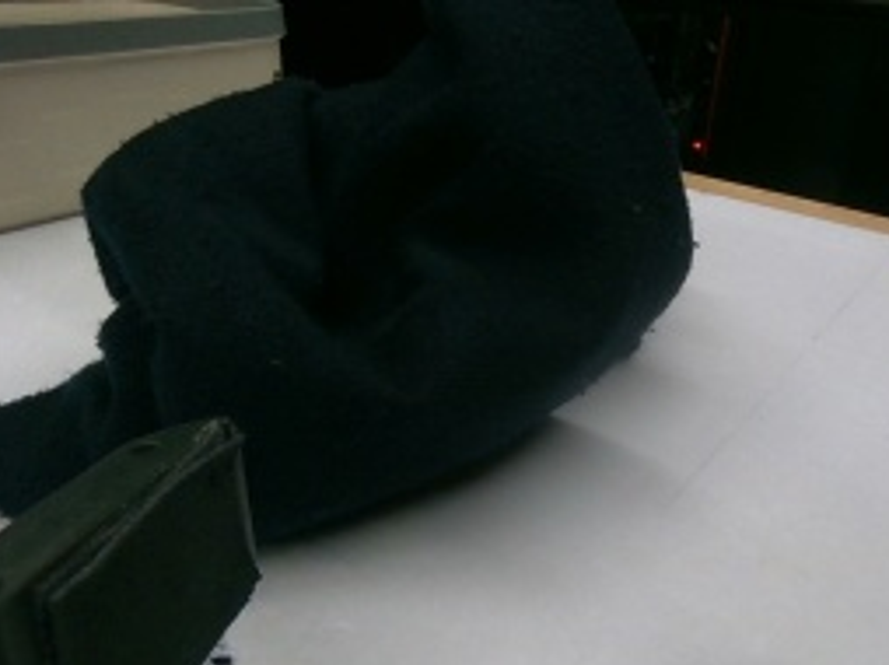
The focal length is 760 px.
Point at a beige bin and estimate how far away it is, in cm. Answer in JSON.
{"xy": [12, 141], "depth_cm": 34.7}
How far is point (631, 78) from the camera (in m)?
0.193
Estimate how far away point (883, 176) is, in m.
1.548
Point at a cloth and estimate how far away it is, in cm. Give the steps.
Location: (397, 264)
Edges: (177, 117), (461, 468)
Size in the image = sqrt((461 - 177)**2 + (468 - 117)**2) = 452 px
Real size ~ 11.7 cm
Distance = focal length * real size / size in the image = 760 * 11.7 / 452 = 19.7 cm
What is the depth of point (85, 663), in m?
0.062
